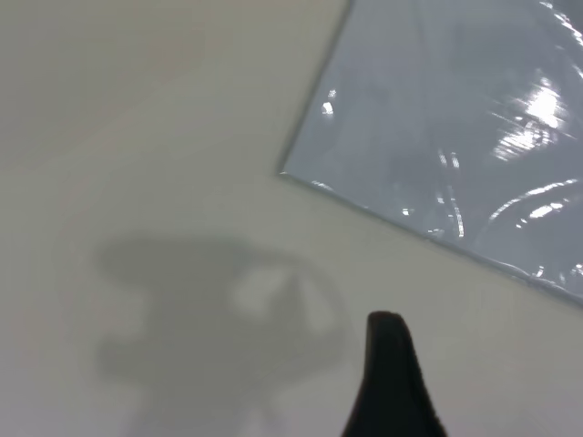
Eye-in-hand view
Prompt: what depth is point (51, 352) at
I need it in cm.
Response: I'd estimate 36.1 cm.

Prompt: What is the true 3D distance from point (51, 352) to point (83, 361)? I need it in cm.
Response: I get 2.1 cm.

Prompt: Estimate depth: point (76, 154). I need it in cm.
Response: Approximately 37.5 cm.

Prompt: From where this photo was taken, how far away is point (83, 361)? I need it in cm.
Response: I'd estimate 36.3 cm.

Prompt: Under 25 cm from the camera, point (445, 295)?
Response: No

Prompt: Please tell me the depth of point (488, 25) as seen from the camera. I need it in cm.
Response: Roughly 43.5 cm from the viewpoint.

